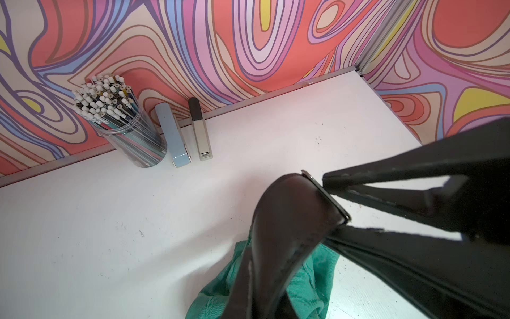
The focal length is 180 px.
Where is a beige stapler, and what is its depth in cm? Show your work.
Pixel: (200, 135)
Endpoints: (193, 97), (206, 159)
Apparent span = √((206 − 193)² + (159 − 97)²) = 63 px
True span ≈ 15.4 cm
Distance = focal length × true span / apparent span = 180 × 15.4 / 63 = 44.0 cm
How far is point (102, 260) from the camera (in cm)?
34.6
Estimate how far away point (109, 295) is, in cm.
32.6
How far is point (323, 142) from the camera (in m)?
0.522
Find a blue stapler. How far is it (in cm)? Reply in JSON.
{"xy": [172, 135], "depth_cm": 41.5}
